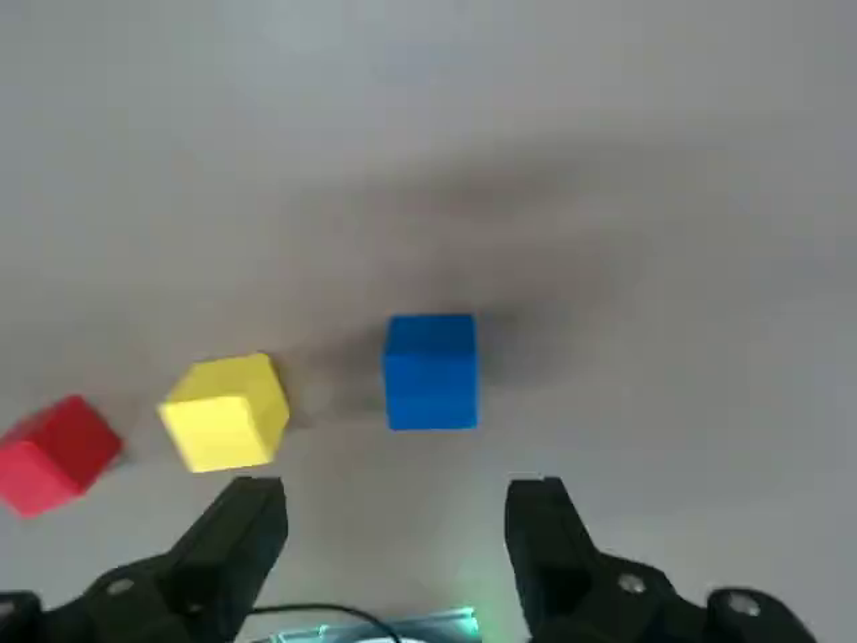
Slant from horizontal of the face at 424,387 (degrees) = 3
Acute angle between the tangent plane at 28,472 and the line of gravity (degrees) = 89
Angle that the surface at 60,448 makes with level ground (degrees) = 89
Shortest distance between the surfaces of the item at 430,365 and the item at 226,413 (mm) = 71
